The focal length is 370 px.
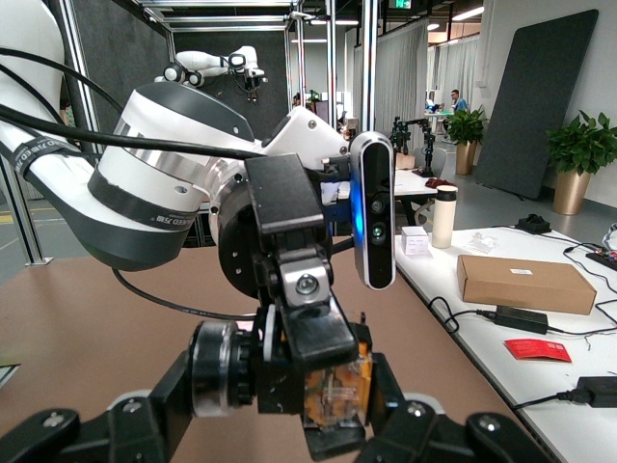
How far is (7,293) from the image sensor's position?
41.71 inches

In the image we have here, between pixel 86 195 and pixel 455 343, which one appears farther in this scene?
pixel 455 343

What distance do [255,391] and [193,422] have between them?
0.591 metres

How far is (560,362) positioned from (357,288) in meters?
0.494

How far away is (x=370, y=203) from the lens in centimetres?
23.1

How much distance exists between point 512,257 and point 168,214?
1.221m

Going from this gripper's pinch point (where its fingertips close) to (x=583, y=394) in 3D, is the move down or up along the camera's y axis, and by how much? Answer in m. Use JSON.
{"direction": "down", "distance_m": 0.226}

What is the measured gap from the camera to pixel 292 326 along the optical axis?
0.136 metres

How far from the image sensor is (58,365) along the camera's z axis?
0.768 metres

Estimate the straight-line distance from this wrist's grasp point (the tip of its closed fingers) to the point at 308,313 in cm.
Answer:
3.8

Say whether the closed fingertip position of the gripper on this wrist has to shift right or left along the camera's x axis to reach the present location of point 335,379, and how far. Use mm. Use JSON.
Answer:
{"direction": "right", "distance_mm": 20}

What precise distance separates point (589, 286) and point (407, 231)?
1.777 feet

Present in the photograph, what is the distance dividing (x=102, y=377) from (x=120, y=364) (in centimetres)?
4.4

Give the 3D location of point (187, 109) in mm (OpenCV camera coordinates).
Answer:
(-86, -86, 259)

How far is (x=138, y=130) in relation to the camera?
0.853ft

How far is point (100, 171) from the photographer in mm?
282

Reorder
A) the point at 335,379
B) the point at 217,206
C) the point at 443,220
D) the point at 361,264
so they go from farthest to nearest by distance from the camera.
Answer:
the point at 443,220, the point at 217,206, the point at 361,264, the point at 335,379

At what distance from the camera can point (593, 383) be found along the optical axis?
669mm

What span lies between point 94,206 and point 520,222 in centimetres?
156.0

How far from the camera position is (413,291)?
1.031 m

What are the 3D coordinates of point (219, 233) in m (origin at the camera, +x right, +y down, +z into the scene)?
(-0.061, 0.000, 0.247)

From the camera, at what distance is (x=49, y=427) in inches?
3.93

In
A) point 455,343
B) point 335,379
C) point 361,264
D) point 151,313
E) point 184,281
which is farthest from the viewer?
point 184,281

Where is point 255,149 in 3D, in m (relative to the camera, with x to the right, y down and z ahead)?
(-0.040, -0.060, 0.268)

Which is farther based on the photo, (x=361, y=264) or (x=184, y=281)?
(x=184, y=281)

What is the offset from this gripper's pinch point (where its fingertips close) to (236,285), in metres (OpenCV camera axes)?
(-0.040, -0.023, 0.094)

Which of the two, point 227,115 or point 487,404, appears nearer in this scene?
point 227,115
